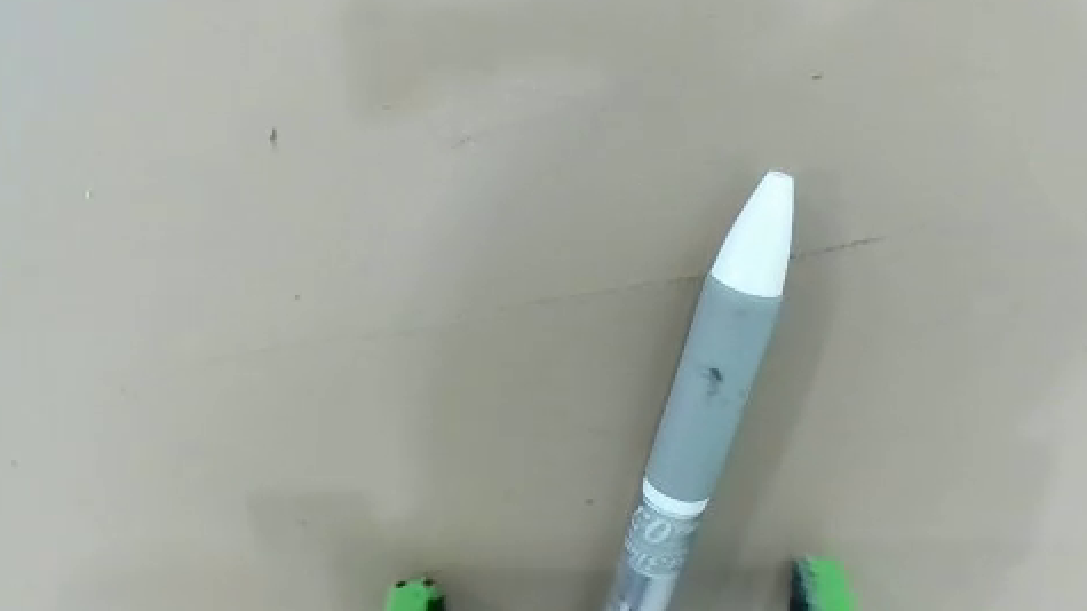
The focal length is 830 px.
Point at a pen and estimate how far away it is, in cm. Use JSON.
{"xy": [735, 314], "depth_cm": 11.3}
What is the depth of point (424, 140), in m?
0.11
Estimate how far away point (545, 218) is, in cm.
11.5
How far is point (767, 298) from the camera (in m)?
0.11
